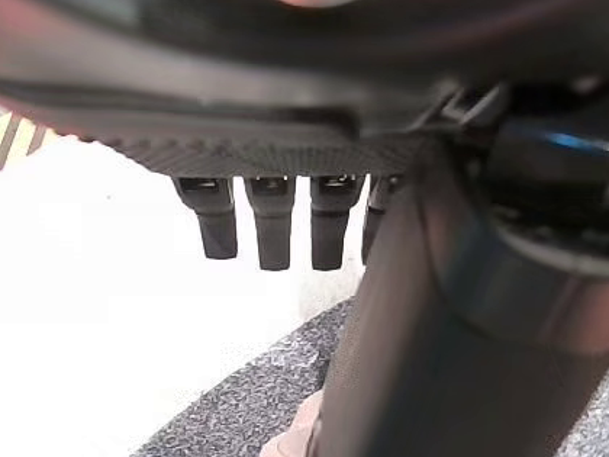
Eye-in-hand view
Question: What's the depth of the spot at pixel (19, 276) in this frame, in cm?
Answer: The spot at pixel (19, 276) lies at roughly 56.2 centimetres from the camera.

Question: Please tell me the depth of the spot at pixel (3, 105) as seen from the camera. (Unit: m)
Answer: The z-distance from the camera to the spot at pixel (3, 105) is 0.063 metres.

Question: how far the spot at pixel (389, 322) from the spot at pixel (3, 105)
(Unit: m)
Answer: Straight-line distance, the spot at pixel (389, 322) to the spot at pixel (3, 105): 0.064 metres.

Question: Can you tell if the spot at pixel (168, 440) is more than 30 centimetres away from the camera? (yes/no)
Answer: Yes

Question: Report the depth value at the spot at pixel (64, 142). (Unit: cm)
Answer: In this image, the depth of the spot at pixel (64, 142) is roughly 62.5 centimetres.

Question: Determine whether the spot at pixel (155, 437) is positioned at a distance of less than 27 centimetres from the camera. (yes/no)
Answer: No

